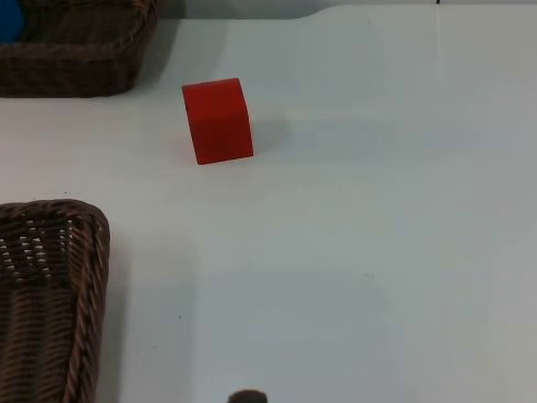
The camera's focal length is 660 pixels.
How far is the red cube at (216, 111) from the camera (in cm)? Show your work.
True span ≈ 6.6 cm
Endpoints: (211, 81), (226, 160)
Span in pixels = √((226 − 211)² + (160 − 81)²) = 80 px
Depth = focal length × true span ÷ span in pixels = 660 × 6.6 ÷ 80 = 54.5 cm
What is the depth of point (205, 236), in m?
0.52
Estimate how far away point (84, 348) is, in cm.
38.1
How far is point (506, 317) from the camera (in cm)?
45.5
